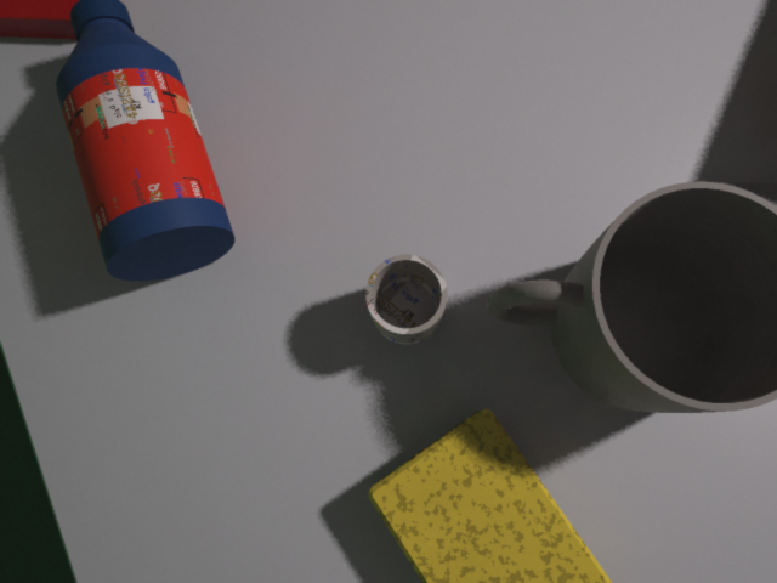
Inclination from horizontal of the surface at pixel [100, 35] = 33 degrees
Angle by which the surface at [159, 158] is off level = 27 degrees
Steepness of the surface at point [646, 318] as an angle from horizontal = 0 degrees
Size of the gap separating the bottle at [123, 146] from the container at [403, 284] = 0.07 metres
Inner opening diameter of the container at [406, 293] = 0.03 metres
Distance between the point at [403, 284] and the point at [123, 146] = 0.15 metres
